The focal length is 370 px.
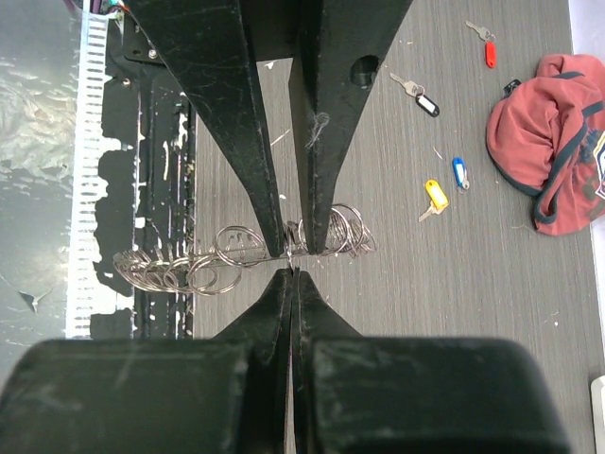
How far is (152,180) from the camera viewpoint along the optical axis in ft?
1.498

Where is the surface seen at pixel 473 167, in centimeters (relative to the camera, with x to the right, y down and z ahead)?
(28.9, -10.4, 60.8)

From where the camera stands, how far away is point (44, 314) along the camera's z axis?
1.327ft

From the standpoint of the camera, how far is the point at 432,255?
565 millimetres

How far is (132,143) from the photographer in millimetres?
452

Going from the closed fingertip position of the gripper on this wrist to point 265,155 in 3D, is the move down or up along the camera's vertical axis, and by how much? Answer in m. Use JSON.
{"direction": "up", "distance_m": 0.040}

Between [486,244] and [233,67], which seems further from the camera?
[486,244]

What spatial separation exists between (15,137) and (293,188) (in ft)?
1.085

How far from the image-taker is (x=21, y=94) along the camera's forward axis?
0.422 meters

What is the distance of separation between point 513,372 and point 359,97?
8.3 cm

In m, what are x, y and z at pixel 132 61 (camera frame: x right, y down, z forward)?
(-0.206, -0.212, 0.461)

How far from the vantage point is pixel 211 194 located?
47.6cm

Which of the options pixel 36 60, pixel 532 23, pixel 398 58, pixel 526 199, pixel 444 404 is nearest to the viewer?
pixel 444 404

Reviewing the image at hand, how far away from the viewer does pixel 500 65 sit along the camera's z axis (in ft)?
2.147

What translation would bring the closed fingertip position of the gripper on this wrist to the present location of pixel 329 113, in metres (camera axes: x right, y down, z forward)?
(0.011, -0.050, -0.047)

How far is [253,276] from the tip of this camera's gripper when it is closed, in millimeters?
337

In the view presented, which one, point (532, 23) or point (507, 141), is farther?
point (532, 23)

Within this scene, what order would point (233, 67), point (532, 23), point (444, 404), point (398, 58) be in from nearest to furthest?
point (444, 404) < point (233, 67) < point (398, 58) < point (532, 23)

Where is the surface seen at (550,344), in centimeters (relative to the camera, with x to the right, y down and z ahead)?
(42.4, 19.0, 61.5)

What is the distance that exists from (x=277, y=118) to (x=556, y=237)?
20.76 inches

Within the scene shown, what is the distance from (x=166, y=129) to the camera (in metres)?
0.468

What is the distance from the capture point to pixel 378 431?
0.098 ft

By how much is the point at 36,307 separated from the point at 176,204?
0.188 metres

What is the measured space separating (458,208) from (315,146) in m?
0.540

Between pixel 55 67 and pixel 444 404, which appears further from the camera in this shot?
pixel 55 67

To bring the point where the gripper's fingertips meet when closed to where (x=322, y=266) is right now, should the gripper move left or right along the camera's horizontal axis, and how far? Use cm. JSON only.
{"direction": "right", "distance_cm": 3.7}

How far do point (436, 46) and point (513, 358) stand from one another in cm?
69.7
